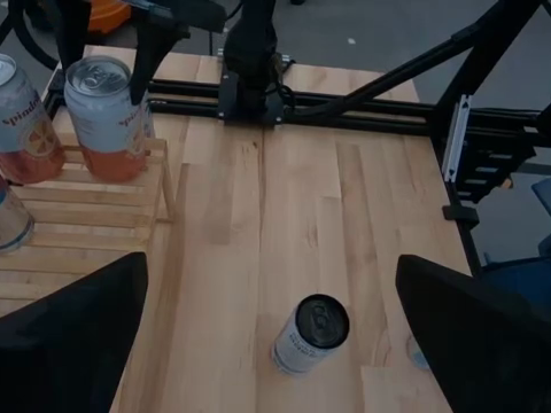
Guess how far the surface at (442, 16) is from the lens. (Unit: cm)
About 275.4 centimeters

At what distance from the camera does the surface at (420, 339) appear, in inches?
About 3.9 inches

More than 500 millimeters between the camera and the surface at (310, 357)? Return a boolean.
False

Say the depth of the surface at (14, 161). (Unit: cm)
About 34.3 centimeters

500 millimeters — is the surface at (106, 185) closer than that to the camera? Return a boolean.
True

